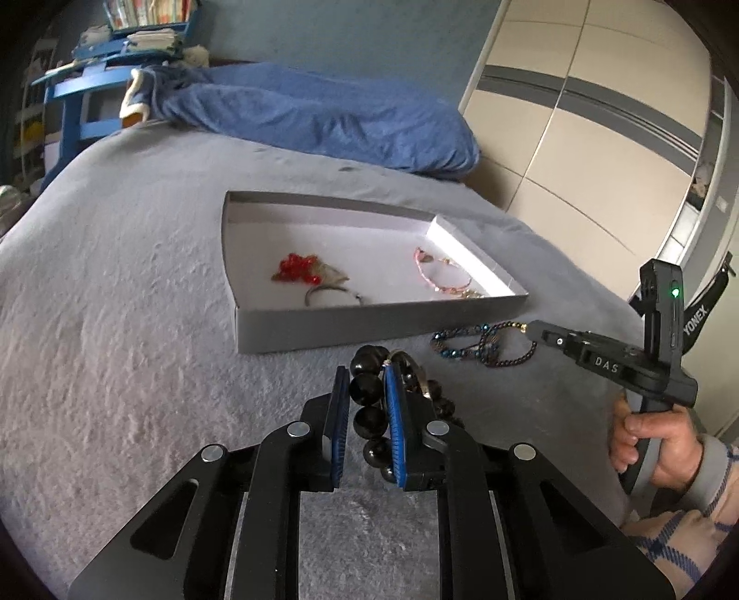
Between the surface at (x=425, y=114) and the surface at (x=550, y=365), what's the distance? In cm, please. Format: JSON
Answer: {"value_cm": 108.6}
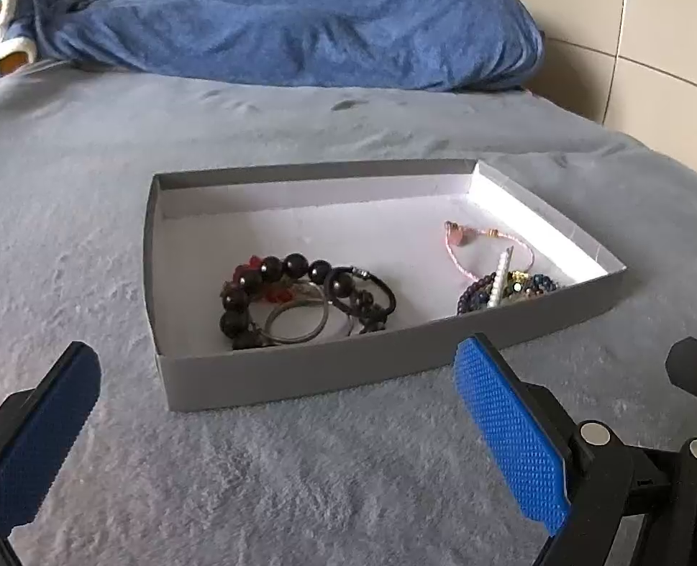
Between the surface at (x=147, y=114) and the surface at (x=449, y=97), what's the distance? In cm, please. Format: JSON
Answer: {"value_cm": 65.5}
